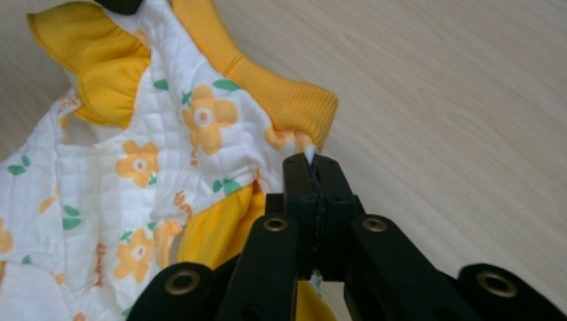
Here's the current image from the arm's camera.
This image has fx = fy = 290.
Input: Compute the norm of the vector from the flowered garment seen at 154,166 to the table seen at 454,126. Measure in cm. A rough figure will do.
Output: 20 cm
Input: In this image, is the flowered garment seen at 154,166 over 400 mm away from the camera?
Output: no
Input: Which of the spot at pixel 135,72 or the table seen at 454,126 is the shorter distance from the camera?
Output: the spot at pixel 135,72
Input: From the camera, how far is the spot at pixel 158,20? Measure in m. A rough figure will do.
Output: 0.14 m
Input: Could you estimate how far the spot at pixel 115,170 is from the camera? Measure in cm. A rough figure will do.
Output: 17 cm
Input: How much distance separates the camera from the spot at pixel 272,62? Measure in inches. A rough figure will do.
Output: 9 in
